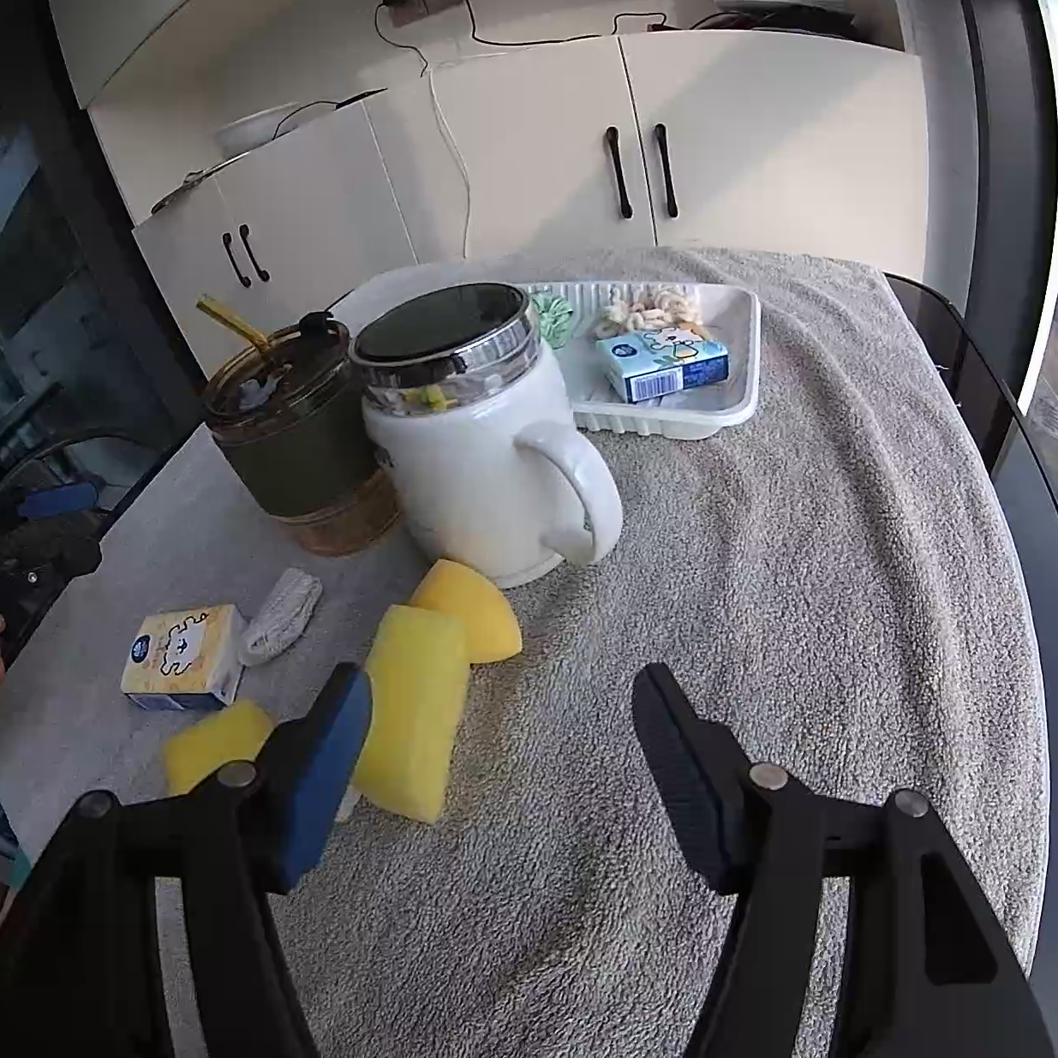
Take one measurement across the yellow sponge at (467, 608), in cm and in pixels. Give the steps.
Real span ≈ 4.8 cm
Opposite edges: (429, 571), (514, 654)
Span in pixels = √((514 - 429)² + (654 - 571)²) = 119 px
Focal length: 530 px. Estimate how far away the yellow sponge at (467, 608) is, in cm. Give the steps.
Distance = focal length × real span / span in pixels = 530 × 4.8 / 119 = 21.4 cm
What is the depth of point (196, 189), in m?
0.75
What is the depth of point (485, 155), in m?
0.58
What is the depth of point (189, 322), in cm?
105.5
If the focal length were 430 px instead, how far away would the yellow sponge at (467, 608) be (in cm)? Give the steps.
Distance = focal length × real span / span in pixels = 430 × 4.8 / 119 = 17.3 cm
